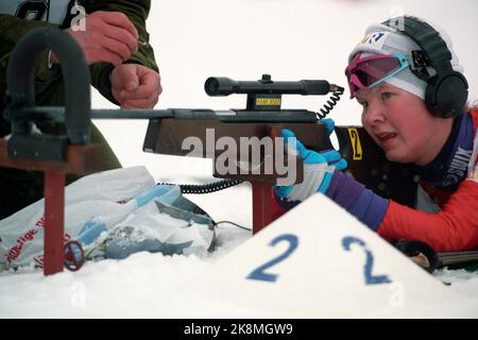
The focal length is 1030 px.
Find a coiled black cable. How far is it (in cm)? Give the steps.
Pixel: (206, 186)
Opposite edges: (158, 184), (242, 181)
Apparent size = sqrt((242 - 158)^2 + (184 - 181)^2) = 84 px
True size ≈ 15.6 cm
Distance from the camera = focal length * true size / apparent size = 1030 * 15.6 / 84 = 191.3 cm
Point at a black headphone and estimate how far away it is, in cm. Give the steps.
Pixel: (440, 60)
Opposite edges: (409, 16), (458, 115)
Apparent size = sqrt((458 - 409)^2 + (115 - 16)^2) = 110 px
True size ≈ 18.1 cm
Distance from the camera = focal length * true size / apparent size = 1030 * 18.1 / 110 = 169.5 cm
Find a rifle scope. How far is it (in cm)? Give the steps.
Pixel: (265, 86)
Opposite edges: (204, 86), (333, 89)
Apparent size = sqrt((333 - 204)^2 + (89 - 86)^2) = 129 px
True size ≈ 19.3 cm
Distance from the camera = focal length * true size / apparent size = 1030 * 19.3 / 129 = 154.1 cm
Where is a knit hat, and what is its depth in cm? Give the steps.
Pixel: (400, 46)
Opposite edges: (362, 38), (461, 71)
Apparent size = sqrt((461 - 362)^2 + (71 - 38)^2) = 104 px
True size ≈ 17.6 cm
Distance from the camera = focal length * true size / apparent size = 1030 * 17.6 / 104 = 174.3 cm
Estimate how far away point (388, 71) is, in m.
1.739
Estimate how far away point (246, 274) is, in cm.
128.5
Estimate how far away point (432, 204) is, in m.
1.825
